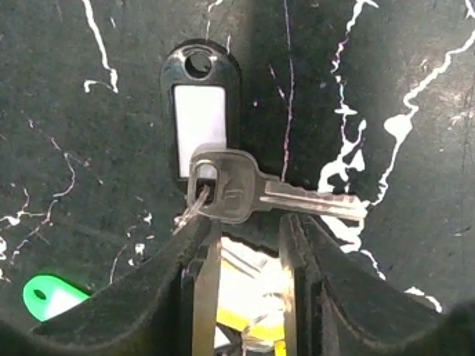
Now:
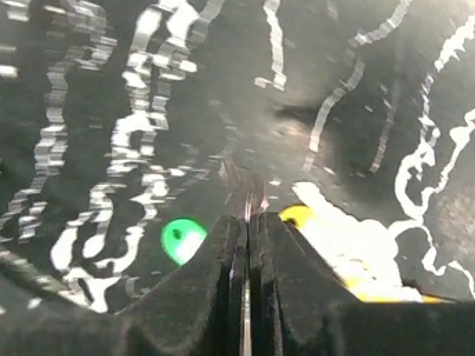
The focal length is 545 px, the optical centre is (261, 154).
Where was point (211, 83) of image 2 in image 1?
[18, 96]
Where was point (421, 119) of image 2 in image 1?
[339, 110]
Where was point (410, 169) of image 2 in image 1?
[331, 178]
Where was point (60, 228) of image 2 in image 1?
out of view
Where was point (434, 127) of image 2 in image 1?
[357, 118]
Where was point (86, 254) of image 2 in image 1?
out of view
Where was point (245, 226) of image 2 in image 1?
moved
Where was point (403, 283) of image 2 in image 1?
hidden
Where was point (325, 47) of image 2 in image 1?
[168, 20]
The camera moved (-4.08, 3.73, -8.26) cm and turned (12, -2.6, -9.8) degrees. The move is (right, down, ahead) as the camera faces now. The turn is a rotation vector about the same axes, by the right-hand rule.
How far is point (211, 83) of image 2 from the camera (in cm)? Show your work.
In image 1: (18, 96)
Lens distortion: small
Corrected for the turn = (18, 96) rotated by (-12, 2.6, 9.8) degrees = (52, 173)
Shift in x = 52 − 211 = -159 px
Pixels from centre = 52 − 261 = -209 px
Depth = (focal length × move right − pixels from centre × move ahead) ÷ shift = (545 × (-4.08) − (-209) × (-8.26)) ÷ (-159) = (-2223.6 − 1726.34) ÷ (-159) = -3949.94 ÷ (-159) = 24.8 cm
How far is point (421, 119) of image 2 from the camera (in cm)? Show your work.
In image 1: (339, 110)
Lens distortion: small
Corrected for the turn = (339, 110) rotated by (-12, 2.6, 9.8) degrees = (362, 241)
Shift in y = 241 − 119 = 122 px
Pixels from centre = 241 − 154 = 87 px
Depth = (focal length × move down − pixels from centre × move ahead) ÷ shift = (545 × 3.73 − 87 × (-8.26)) ÷ 122 = (2032.85 − (-718.62)) ÷ 122 = 2751.47 ÷ 122 = 22.6 cm
